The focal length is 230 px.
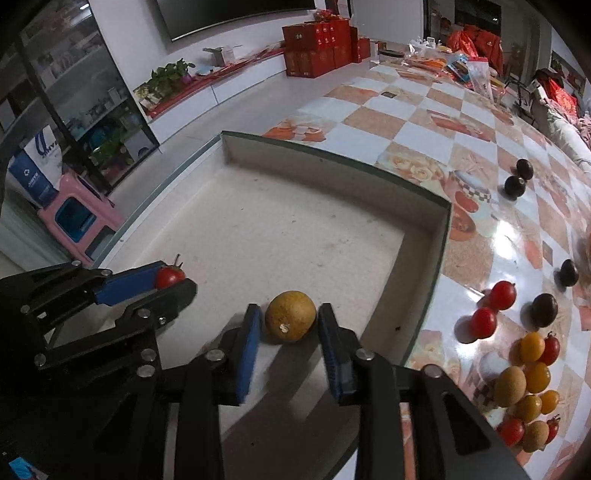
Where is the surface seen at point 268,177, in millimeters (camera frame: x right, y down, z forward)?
(-24, -56, 201)

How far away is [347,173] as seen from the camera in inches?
6.38

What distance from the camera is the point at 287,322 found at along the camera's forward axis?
10.4 cm

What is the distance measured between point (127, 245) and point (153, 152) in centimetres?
157.8

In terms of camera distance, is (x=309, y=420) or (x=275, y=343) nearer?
(x=309, y=420)

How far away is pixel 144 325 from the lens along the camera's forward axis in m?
0.084

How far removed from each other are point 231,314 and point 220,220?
0.261 feet

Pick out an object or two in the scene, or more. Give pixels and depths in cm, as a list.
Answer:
- brown-yellow fruit [290, 315]: 10.5 cm
- tomato [168, 276]: 13.5 cm
- white tray [294, 229]: 16.6 cm
- checkered table [425, 108]: 26.4 cm

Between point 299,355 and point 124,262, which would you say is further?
point 124,262

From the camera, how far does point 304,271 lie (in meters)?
0.147

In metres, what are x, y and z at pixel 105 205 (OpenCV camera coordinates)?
(-0.998, -0.200, 0.914)

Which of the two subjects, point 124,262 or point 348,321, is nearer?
point 348,321

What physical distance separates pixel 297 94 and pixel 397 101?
1.574m

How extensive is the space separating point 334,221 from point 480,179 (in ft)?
0.578

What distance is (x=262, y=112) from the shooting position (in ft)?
4.657

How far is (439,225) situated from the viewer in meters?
0.135

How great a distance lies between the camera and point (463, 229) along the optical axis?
0.153 meters

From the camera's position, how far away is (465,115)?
256 millimetres
